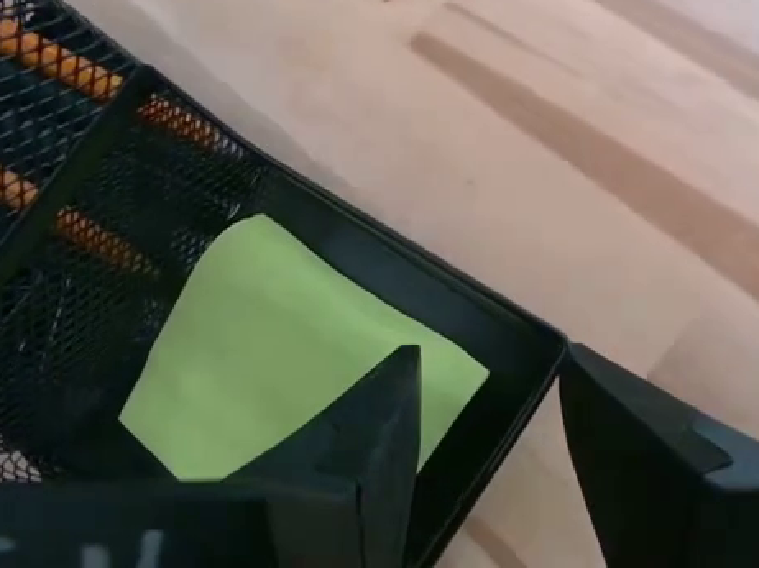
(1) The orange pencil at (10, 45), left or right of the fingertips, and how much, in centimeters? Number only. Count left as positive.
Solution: 13.3
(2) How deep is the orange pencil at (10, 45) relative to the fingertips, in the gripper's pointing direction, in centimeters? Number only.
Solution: 6.5
